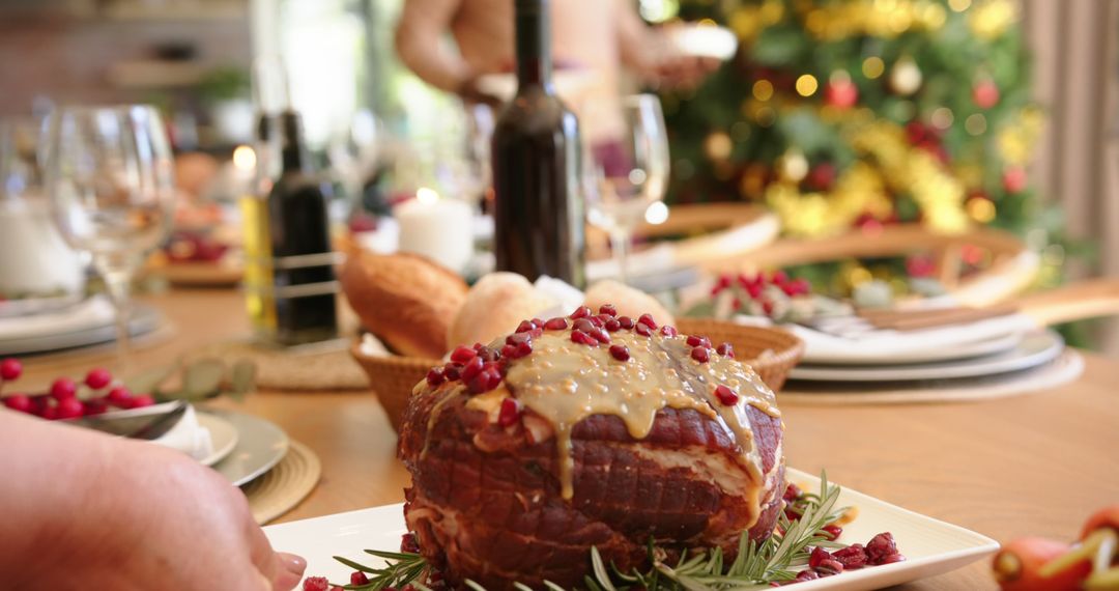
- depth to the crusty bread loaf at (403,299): 1.23 m
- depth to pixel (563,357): 0.85 m
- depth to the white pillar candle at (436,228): 1.51 m
